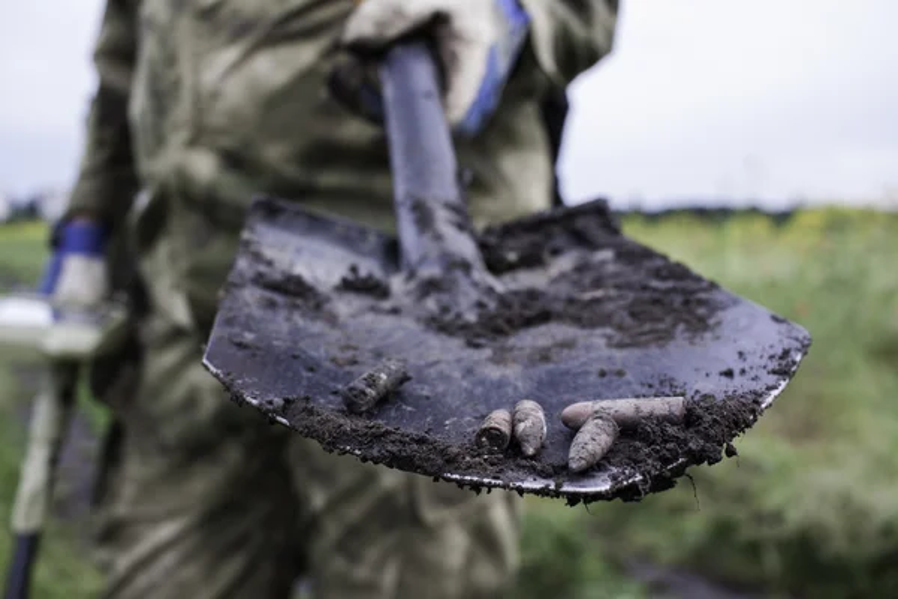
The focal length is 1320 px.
**the shovel at (487,330), width
Use centimeters. Return JSON.**
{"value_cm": 18.5}

**Give the 3D distance separating the shovel at (487,330) and the shovel handle at (422,165). Use centimeters. Return JSON.**
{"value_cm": 7.8}

**From end to end, how long is the corroded bullet at (626,411) in centimeters? Return JSON.**
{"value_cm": 3.5}

**What's the minimum gripper opening that fits around the corroded bullet at (626,411) in centimeters? Return JSON.**
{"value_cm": 0.8}

